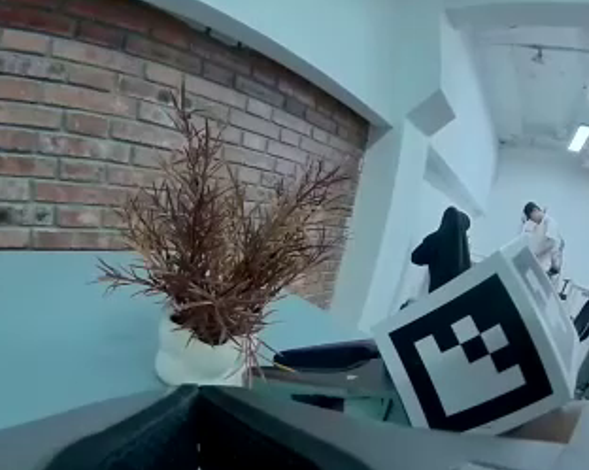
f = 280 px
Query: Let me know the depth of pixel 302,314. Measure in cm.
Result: 56.7
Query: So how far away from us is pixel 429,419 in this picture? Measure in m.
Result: 0.111
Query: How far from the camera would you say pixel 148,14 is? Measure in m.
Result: 0.573
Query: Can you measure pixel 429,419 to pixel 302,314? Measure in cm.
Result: 46.5
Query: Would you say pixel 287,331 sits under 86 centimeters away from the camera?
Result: Yes.
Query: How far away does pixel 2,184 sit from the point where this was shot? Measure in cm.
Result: 39.5
